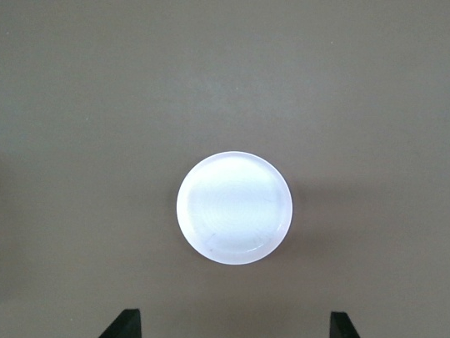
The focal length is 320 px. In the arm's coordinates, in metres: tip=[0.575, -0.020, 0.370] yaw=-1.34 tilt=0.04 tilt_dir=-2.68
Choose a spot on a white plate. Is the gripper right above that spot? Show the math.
White plate: at (234, 204)
Going straight down, the gripper lands at: (248, 202)
Offset right in the image: about -0.023 m
Offset up in the image: about -0.002 m
Image right, in the arm's axes = (cos(yaw), sin(yaw)) = (cos(-1.34), sin(-1.34)) = (0.229, -0.973)
Image up, in the arm's axes = (-sin(yaw), cos(yaw)) = (0.973, 0.229)
Move = offset right * image right + offset up * image up = -0.023 * (0.229, -0.973) + (-0.002) * (0.973, 0.229) = (-0.007, 0.022) m
Goal = tip + move = (0.575, -0.020) + (-0.007, 0.022) = (0.568, 0.002) m
Length of the move = sqrt((-0.007)^2 + 0.022^2) = 0.023 m
Lined up (within 0.02 m)? 0.023 >= 0.02, so no
